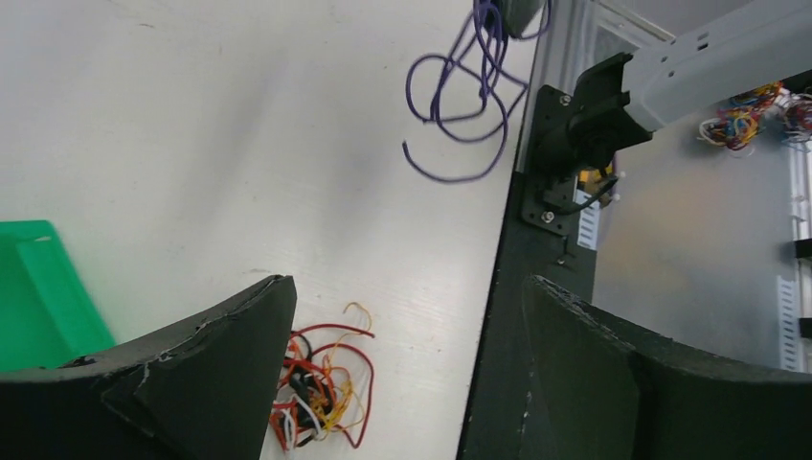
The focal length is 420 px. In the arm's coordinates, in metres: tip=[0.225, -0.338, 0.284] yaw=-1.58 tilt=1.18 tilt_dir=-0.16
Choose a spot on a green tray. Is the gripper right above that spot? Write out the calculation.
Green tray: at (60, 330)
Spot straight below the gripper: (317, 325)
Error right in the image ≈ -0.181 m
Error up in the image ≈ -0.010 m
Image right, in the arm's axes = (cos(yaw), sin(yaw)) = (cos(-1.58), sin(-1.58)) = (-0.009, -1.000)
Image up, in the arm's axes = (-sin(yaw), cos(yaw)) = (1.000, -0.009)
Move = error right * image right + error up * image up = -0.181 * (-0.009, -1.000) + (-0.010) * (1.000, -0.009) = (-0.008, 0.181) m
Target = tip + move = (0.225, -0.338) + (-0.008, 0.181) = (0.217, -0.157) m
Distance to move = sqrt((-0.008)^2 + 0.181^2) = 0.181 m
Lined up (within 0.02 m)? 0.181 >= 0.02, so no
